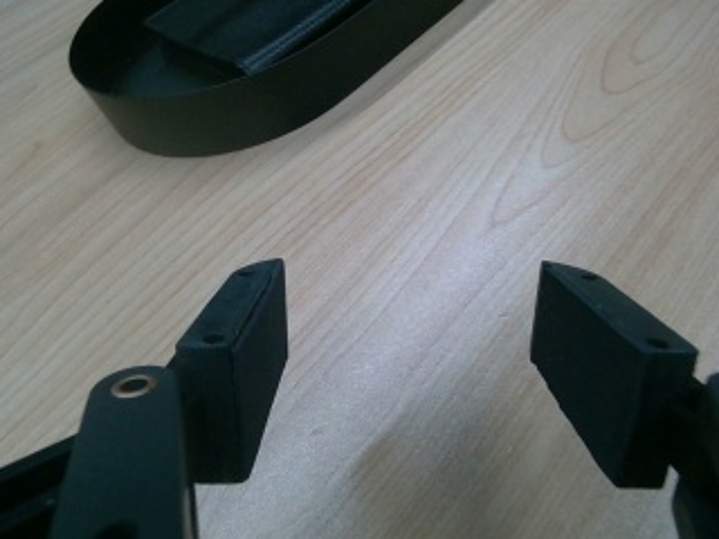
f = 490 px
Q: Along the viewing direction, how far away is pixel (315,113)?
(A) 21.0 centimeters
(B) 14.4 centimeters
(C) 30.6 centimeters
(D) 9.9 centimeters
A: (A) 21.0 centimeters
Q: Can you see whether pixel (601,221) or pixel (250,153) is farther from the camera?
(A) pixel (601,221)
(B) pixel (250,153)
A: (B) pixel (250,153)
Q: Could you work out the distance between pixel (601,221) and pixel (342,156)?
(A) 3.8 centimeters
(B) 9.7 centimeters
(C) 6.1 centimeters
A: (B) 9.7 centimeters
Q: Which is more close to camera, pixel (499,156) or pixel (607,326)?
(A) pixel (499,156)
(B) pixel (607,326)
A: (B) pixel (607,326)
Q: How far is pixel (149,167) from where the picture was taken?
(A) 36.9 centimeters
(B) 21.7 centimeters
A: (B) 21.7 centimeters
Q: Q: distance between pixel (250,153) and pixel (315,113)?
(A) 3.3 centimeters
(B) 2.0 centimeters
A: (A) 3.3 centimeters
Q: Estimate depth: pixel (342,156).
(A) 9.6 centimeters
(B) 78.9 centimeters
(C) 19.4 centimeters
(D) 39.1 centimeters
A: (C) 19.4 centimeters
